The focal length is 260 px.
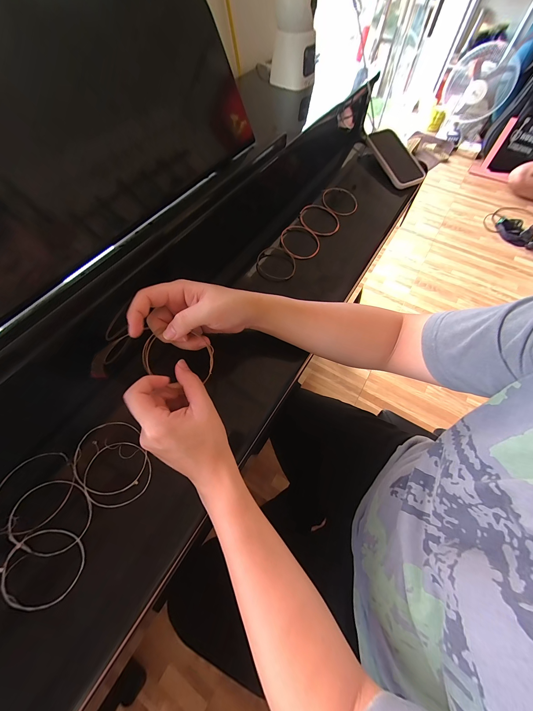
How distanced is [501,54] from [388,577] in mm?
2595

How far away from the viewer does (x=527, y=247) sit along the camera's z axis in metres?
1.511

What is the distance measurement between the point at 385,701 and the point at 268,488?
2.593 feet

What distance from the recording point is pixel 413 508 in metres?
0.300

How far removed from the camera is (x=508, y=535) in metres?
0.202

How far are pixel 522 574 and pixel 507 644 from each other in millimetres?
43

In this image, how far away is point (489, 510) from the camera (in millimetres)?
216

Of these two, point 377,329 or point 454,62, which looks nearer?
point 377,329

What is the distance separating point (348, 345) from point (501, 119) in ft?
8.331

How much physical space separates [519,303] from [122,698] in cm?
127.7

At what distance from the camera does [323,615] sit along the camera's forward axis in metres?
0.246

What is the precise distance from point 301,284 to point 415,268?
133.5 centimetres

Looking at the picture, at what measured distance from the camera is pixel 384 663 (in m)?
0.303

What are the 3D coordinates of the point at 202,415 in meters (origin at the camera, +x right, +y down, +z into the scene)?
(-0.064, 0.060, 0.258)

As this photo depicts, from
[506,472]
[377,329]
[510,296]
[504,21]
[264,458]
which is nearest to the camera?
[506,472]

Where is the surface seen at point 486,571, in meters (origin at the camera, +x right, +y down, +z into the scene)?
(0.164, 0.161, 0.191)

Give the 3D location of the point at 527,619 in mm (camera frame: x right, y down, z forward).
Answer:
(157, 158, 154)

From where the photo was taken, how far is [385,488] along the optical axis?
0.385 m

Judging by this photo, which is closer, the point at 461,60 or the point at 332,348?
the point at 332,348

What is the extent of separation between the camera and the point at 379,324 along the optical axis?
0.340 meters

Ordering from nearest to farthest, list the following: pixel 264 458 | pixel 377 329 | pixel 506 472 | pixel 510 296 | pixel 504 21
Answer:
pixel 506 472 → pixel 377 329 → pixel 264 458 → pixel 510 296 → pixel 504 21

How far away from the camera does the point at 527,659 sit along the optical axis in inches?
5.85

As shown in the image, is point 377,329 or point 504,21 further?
point 504,21
